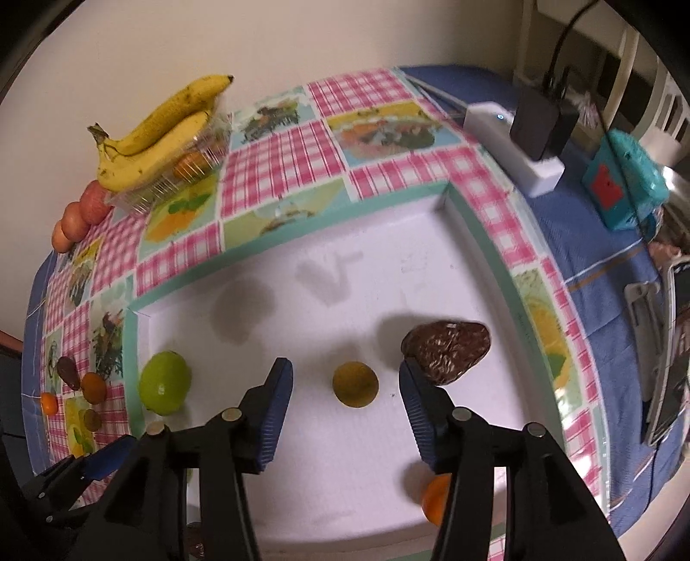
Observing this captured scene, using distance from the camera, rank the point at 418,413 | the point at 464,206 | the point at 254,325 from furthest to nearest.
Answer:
the point at 254,325 → the point at 464,206 → the point at 418,413

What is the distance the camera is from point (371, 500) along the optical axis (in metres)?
0.130

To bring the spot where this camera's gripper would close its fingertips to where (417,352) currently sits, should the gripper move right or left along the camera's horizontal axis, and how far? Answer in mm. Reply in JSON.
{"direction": "right", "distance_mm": 37}

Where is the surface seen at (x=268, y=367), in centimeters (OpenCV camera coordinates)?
(-5.1, 4.8, 17.1)

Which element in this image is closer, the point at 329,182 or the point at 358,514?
the point at 358,514

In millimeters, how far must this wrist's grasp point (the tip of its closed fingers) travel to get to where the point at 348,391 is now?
18

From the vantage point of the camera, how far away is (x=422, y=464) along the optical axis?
134 mm

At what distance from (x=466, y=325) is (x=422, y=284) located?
4.5cm

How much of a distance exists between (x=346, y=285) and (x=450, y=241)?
83 mm

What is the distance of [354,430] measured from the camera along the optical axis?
148mm

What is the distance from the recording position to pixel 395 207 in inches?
7.02

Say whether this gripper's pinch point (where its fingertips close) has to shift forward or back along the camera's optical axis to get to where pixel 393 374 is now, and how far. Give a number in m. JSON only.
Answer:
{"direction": "forward", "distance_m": 0.027}

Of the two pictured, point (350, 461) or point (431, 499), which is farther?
point (350, 461)

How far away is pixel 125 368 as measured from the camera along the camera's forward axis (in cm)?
16.3

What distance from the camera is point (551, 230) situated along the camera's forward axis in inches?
6.61

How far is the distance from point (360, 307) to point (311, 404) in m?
0.070

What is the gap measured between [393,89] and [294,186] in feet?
0.702

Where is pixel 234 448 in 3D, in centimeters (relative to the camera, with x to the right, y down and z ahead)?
(-3.2, 4.4, 6.3)

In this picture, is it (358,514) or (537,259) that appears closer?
(358,514)

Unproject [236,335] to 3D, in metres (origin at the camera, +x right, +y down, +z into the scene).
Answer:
(-0.078, 0.029, 0.182)

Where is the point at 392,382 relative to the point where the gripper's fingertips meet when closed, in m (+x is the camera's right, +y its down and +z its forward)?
(0.029, 0.016, 0.025)

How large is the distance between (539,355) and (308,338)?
0.146m

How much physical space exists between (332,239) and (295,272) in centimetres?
3.6

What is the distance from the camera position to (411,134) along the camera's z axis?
0.713 feet

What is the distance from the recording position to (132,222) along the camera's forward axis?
0.269 m

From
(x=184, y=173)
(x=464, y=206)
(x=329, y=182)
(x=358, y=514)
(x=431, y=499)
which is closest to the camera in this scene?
(x=431, y=499)

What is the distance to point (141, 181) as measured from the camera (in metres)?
0.216
